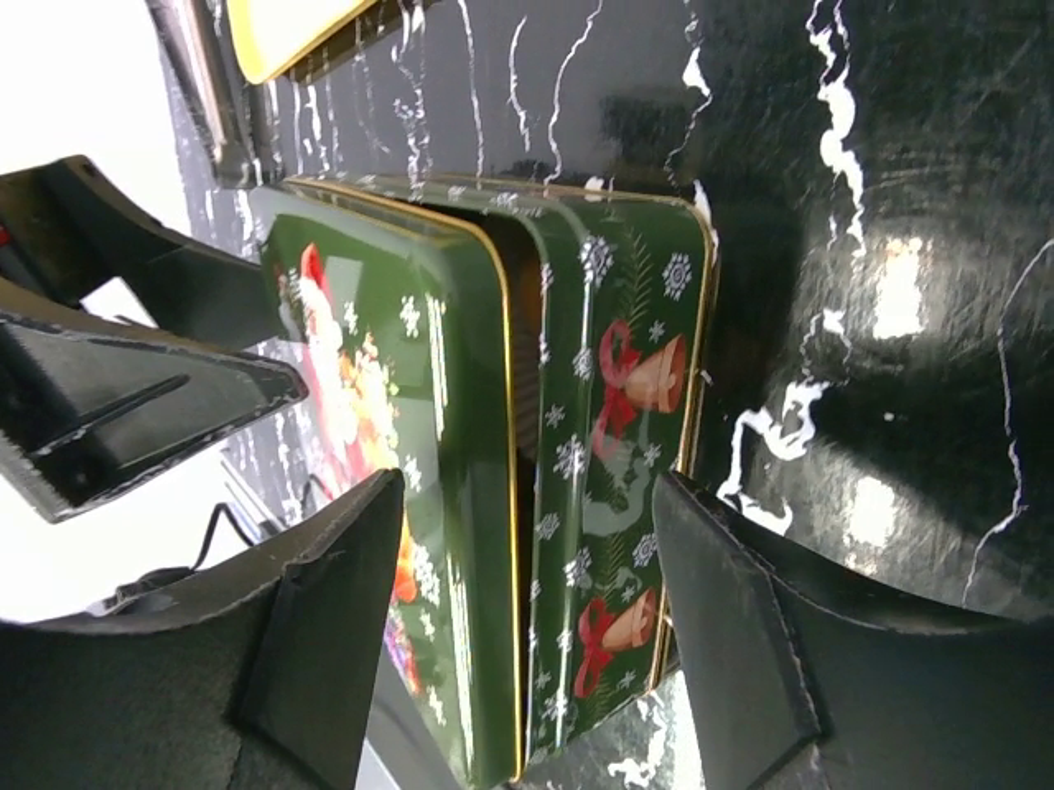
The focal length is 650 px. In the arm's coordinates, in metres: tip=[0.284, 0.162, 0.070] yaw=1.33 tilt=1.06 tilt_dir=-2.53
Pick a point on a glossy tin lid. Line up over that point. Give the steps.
Glossy tin lid: pixel (389, 288)
Where the gripper would land: (550, 478)
Gap right in the image ≈ -0.027 m
Gap up in the image ≈ 0.045 m
Image right, in the arm's axes = (cos(yaw), sin(yaw)) = (cos(1.33), sin(1.33)) = (0.238, 0.971)
Image up, in the arm's axes = (-sin(yaw), cos(yaw)) = (-0.971, 0.238)
Move = gap right × image right + gap up × image up = -0.027 × (0.238, 0.971) + 0.045 × (-0.971, 0.238) = (-0.050, -0.016) m
New position = tip + move = (0.284, 0.162) + (-0.050, -0.016) = (0.234, 0.146) m
Distance to move = √((-0.050)² + (-0.016)²) = 0.052 m
Lined up before the move (within 0.02 m)? 0.052 ≥ 0.02, so no
